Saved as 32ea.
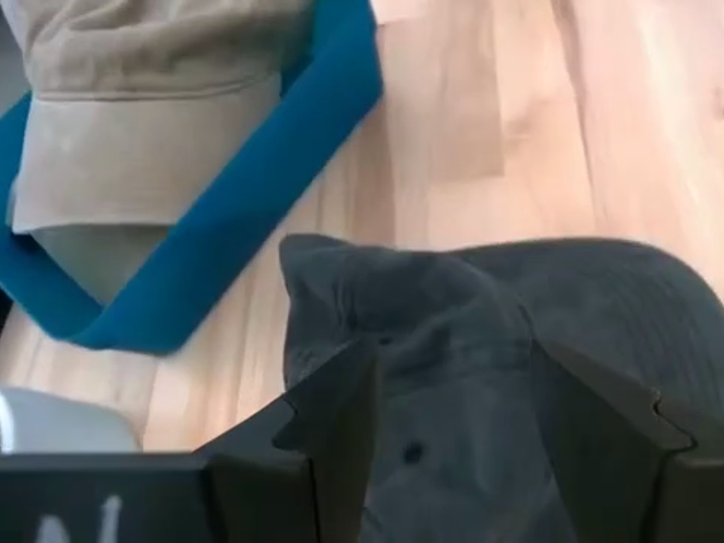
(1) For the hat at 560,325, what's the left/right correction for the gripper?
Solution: The off-center distance of the hat at 560,325 from the gripper centerline is 5.0 centimeters to the right.
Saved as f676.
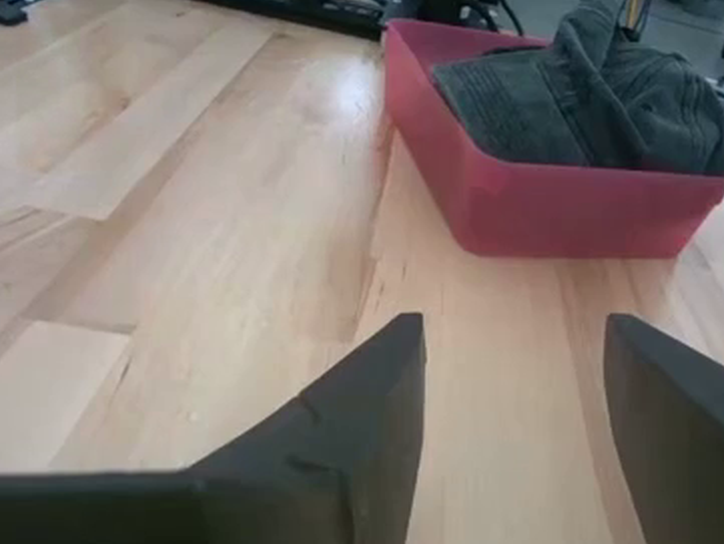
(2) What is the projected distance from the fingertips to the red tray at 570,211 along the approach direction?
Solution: The red tray at 570,211 lies ahead of the gripper tips, along the gripper axis, by 27.3 centimeters.
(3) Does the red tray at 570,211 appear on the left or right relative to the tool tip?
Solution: In the photo, the red tray at 570,211 is found to the right of the gripper.
